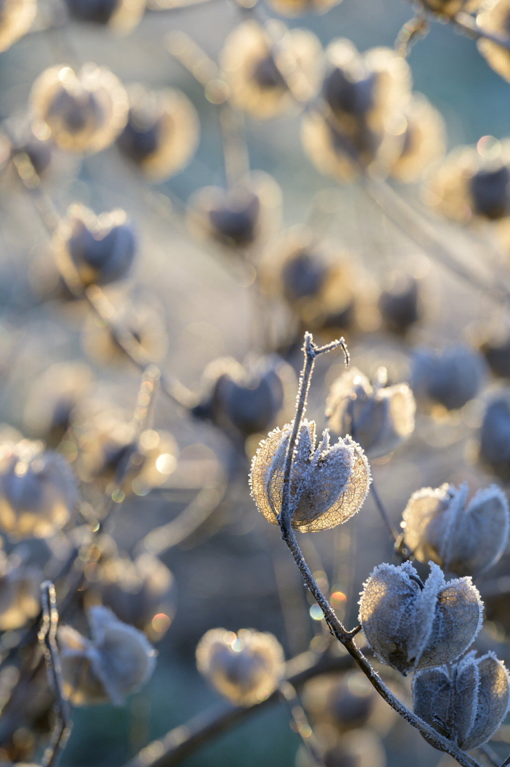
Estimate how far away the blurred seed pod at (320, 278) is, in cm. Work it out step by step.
Endpoints: (279, 236), (376, 328)
Physical size ~ 4.7 cm
Size in the image = sqrt((376 - 279)**2 + (328 - 236)**2) = 134 px
Focal length ~ 2730 px
Depth = focal length * physical size / size in the image = 2730 * 4.7 / 134 = 95.8 cm
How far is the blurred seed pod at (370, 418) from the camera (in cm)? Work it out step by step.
Endpoints: (381, 366), (380, 456)
Physical size ~ 2.6 cm
Size in the image = sqrt((381 - 380)**2 + (456 - 366)**2) = 90 px
Depth = focal length * physical size / size in the image = 2730 * 2.6 / 90 = 78.9 cm
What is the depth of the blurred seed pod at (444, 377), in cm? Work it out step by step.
Endpoints: (411, 373), (484, 373)
Physical size ~ 2.4 cm
Size in the image = 484 - 411 = 73 px
Depth = focal length * physical size / size in the image = 2730 * 2.4 / 73 = 89.8 cm
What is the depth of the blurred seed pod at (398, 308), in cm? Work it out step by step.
Endpoints: (399, 273), (399, 335)
Physical size ~ 2.2 cm
Size in the image = 335 - 273 = 62 px
Depth = focal length * physical size / size in the image = 2730 * 2.2 / 62 = 96.9 cm
